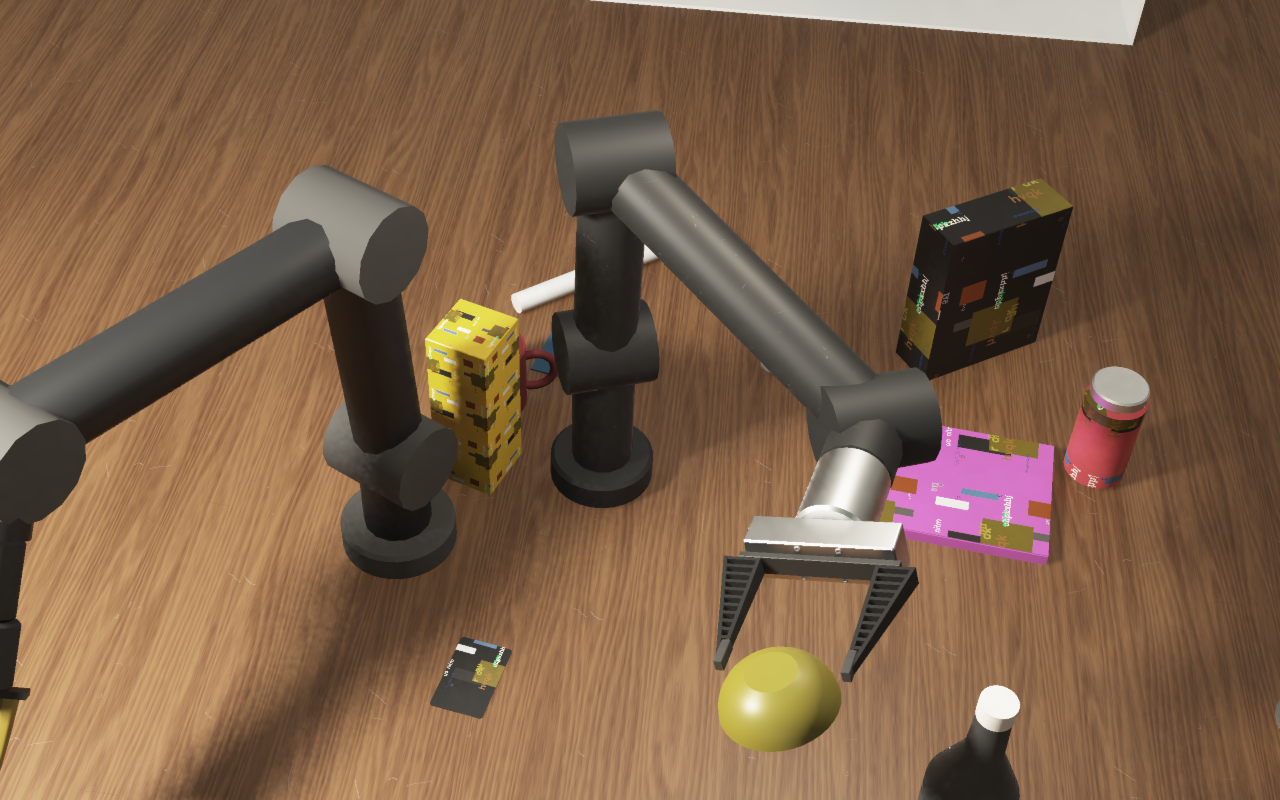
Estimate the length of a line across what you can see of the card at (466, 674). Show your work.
Real size ~ 5.3 cm
Opposite edges: (447, 666), (495, 688)
Size in the image = sqrt((495 - 447)**2 + (688 - 666)**2) = 53 px
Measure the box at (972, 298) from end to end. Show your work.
Real size ~ 22.4 cm
Opposite edges: (953, 371), (1003, 190)
Size in the image = sqrt((1003 - 953)**2 + (371 - 190)**2) = 188 px
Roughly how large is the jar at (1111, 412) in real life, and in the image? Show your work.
Real size ~ 14.0 cm
Opposite edges: (1087, 486), (1126, 368)
Size in the image = sqrt((1126 - 1087)**2 + (486 - 368)**2) = 124 px
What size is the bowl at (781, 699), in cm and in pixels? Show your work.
Real size ~ 8.8 cm
Opposite edges: (719, 699), (840, 699)
Size in the image = 840 - 719 = 121 px
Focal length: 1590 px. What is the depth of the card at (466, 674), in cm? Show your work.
Distance from the camera = focal length * real size / size in the image = 1590 * 5.3 / 53 = 159.0 cm
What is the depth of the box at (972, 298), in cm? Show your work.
Distance from the camera = focal length * real size / size in the image = 1590 * 22.4 / 188 = 189.4 cm
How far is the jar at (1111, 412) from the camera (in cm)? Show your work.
Distance from the camera = focal length * real size / size in the image = 1590 * 14.0 / 124 = 179.5 cm
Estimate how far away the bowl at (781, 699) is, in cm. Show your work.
Distance from the camera = focal length * real size / size in the image = 1590 * 8.8 / 121 = 115.6 cm
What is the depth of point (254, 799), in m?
1.453
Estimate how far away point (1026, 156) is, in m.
2.223
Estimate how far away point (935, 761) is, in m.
1.275
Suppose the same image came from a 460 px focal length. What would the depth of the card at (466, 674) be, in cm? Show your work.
Distance from the camera = focal length * real size / size in the image = 460 * 5.3 / 53 = 46.0 cm
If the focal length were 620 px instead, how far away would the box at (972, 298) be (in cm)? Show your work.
Distance from the camera = focal length * real size / size in the image = 620 * 22.4 / 188 = 73.9 cm
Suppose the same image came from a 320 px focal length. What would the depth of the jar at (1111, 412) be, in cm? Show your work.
Distance from the camera = focal length * real size / size in the image = 320 * 14.0 / 124 = 36.1 cm
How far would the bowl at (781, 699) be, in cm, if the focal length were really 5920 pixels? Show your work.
Distance from the camera = focal length * real size / size in the image = 5920 * 8.8 / 121 = 430.5 cm
